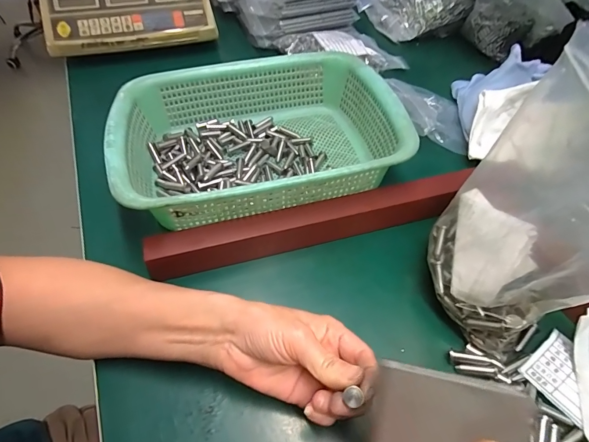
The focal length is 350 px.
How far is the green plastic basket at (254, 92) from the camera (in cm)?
40.3
